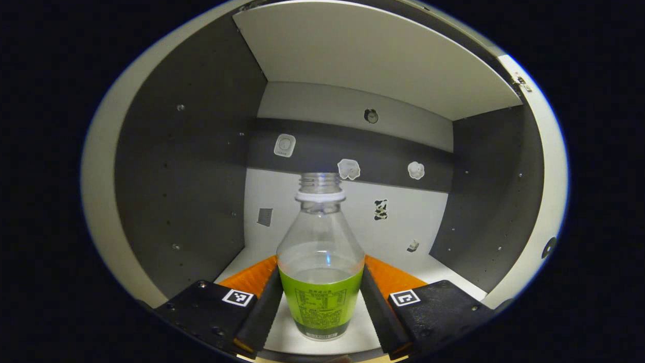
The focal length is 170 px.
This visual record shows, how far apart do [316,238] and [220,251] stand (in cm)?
21.2

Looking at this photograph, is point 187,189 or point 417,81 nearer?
point 187,189

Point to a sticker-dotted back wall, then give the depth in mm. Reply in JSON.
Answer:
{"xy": [405, 222], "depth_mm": 332}

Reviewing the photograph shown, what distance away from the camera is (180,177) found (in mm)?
119

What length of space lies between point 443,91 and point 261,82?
1.209ft

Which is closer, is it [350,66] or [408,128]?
[350,66]

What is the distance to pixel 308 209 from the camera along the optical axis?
0.109m

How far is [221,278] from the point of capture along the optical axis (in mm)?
189

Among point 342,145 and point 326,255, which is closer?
point 326,255

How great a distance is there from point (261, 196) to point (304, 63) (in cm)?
30.1

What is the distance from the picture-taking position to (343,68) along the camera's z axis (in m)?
0.227

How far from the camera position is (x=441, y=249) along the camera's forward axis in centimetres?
30.3

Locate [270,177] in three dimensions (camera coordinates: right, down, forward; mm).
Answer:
(-100, -9, 306)

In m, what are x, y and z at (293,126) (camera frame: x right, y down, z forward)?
(-0.056, -0.120, 0.299)

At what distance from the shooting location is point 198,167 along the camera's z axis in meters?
0.149

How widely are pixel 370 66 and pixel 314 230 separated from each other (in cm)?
29.5

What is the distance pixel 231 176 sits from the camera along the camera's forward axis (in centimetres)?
24.4

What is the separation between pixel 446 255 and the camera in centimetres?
27.6
